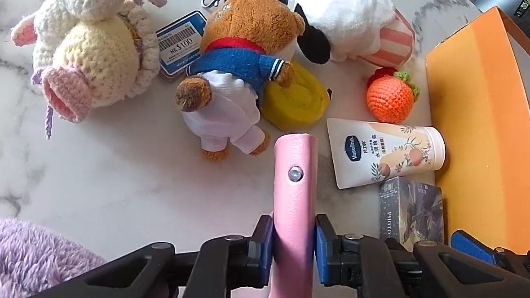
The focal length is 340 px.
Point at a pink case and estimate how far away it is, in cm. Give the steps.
Position in the image: (292, 197)
Edges: (273, 223), (316, 226)
Span in pixels = √((316 - 273)² + (226 - 223)²) = 43 px
True span ≈ 1.8 cm
Distance from the camera = focal length · true span / span in pixels = 340 · 1.8 / 43 = 14.2 cm
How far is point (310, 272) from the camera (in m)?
0.13
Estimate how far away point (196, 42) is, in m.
0.24
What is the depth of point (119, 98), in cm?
16.9
